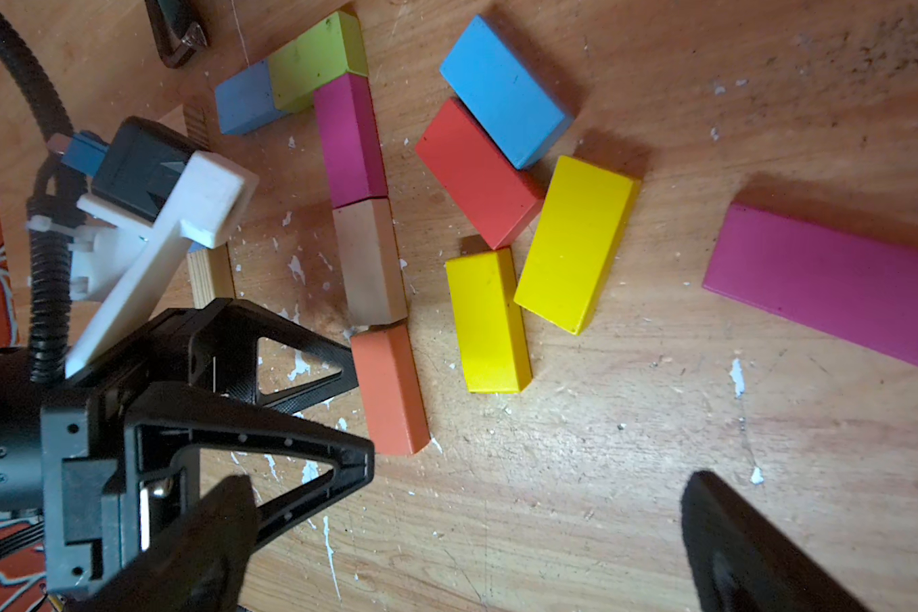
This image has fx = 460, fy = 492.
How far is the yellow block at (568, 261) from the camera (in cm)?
17.0
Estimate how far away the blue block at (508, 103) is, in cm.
20.0
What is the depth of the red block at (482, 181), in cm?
21.0
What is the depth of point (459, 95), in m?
0.201
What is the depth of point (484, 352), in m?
0.203
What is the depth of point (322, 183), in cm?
27.1
